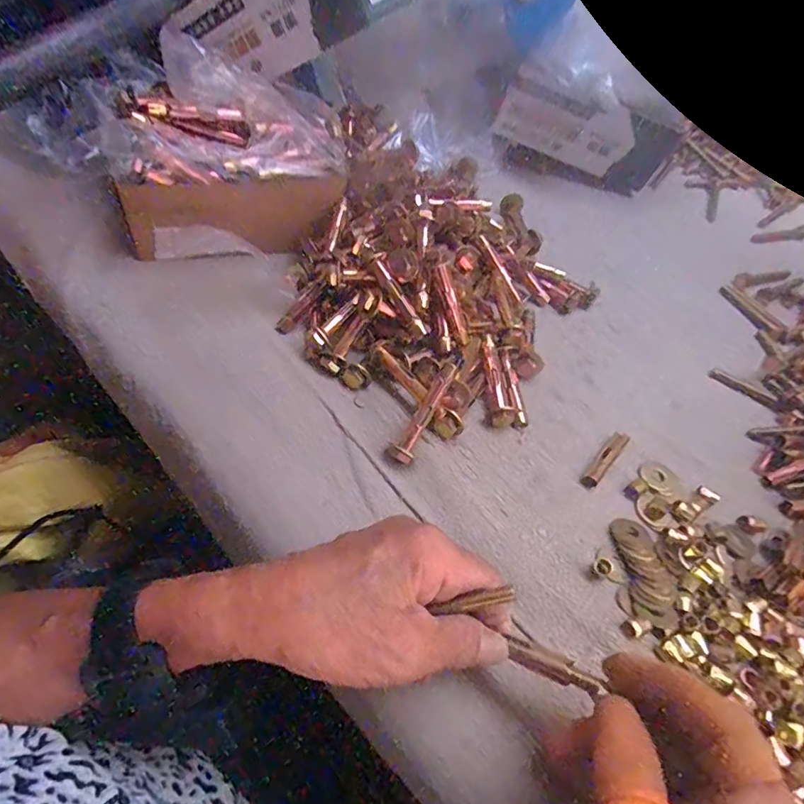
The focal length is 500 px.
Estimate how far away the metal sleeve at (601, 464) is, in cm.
31.4
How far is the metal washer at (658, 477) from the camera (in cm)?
31.3
